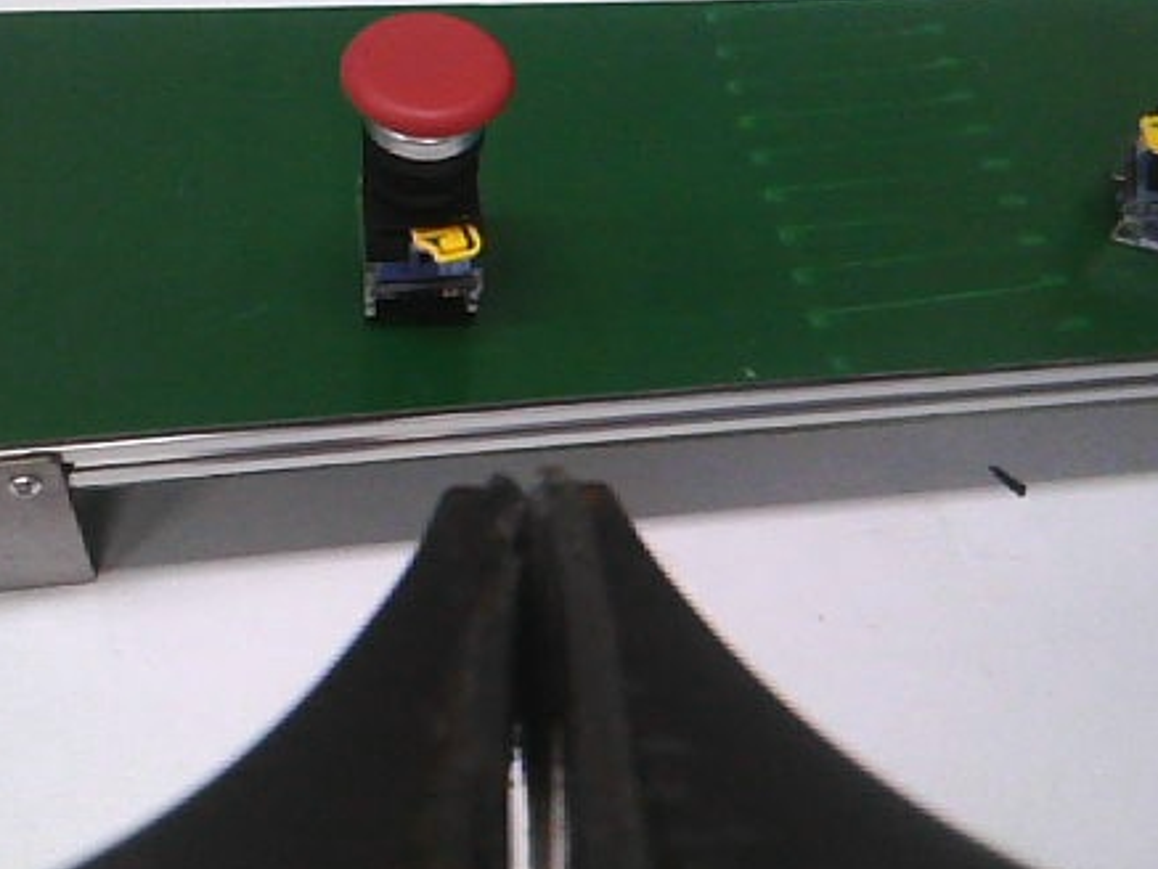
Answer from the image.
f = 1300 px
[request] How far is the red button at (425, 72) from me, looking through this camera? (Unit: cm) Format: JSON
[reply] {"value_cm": 29.6}
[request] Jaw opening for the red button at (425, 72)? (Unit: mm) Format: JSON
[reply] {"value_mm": 39}
